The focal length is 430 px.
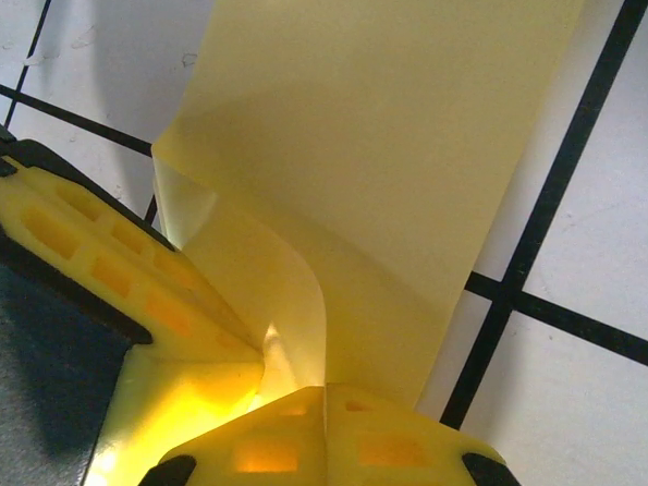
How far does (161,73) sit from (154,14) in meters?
0.023

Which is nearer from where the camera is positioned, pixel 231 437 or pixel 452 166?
pixel 231 437

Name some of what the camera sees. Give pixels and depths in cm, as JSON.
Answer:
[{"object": "yellow paper", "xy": [403, 126], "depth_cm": 9.7}]

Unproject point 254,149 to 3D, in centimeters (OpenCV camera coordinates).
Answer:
(-1.8, -2.5, 11.4)

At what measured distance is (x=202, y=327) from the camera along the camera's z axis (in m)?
0.082

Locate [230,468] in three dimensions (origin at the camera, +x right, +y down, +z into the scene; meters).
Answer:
(-0.014, 0.033, 0.061)

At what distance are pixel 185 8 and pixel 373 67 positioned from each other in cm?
7.2

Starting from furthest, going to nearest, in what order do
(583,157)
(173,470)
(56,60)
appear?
(56,60)
(583,157)
(173,470)

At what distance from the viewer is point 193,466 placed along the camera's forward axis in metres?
0.060

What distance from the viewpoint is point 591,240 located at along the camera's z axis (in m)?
0.078

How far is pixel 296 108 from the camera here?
0.110m

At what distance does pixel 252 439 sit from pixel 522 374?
0.051m

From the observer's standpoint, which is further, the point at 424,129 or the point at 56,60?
the point at 56,60

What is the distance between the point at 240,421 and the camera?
73 mm

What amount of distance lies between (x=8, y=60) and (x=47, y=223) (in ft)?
0.526

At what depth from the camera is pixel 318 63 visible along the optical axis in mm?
110

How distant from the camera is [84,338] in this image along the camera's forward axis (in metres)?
0.059

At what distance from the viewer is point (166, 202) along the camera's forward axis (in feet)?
0.412
